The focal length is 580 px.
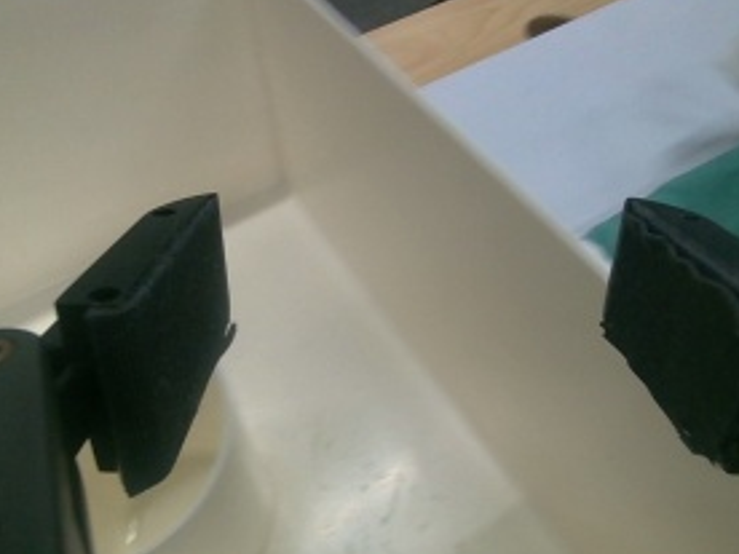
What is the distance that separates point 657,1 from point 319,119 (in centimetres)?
35.2

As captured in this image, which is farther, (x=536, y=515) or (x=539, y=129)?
(x=539, y=129)

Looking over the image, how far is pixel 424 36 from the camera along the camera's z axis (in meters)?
0.465

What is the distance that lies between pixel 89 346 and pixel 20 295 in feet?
0.858

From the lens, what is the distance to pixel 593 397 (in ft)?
0.560

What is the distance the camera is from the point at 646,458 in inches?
6.32

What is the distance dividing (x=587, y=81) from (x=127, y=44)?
29.7cm

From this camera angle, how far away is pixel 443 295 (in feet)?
0.745

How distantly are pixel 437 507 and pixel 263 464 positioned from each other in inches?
3.00

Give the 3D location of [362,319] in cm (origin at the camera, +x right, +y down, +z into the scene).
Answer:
(-0.3, 2.2, 29.2)

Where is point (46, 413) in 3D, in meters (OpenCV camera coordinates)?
(-0.035, 0.015, 0.063)

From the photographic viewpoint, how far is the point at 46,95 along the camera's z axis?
0.248 m

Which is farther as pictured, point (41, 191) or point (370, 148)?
point (41, 191)

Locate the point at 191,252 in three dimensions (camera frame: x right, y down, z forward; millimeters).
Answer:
(-28, -4, 93)

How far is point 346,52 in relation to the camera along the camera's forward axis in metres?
0.201

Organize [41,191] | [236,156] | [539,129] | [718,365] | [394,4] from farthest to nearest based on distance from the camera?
[394,4] > [539,129] > [236,156] > [41,191] > [718,365]

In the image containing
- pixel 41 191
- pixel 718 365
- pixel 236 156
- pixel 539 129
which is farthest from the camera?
pixel 539 129

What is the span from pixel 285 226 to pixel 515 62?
0.697ft

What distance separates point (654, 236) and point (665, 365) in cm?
2.1

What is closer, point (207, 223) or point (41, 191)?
point (207, 223)

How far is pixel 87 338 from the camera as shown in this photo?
0.075 m

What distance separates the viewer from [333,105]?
0.234 metres

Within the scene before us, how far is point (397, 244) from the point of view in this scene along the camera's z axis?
242 mm
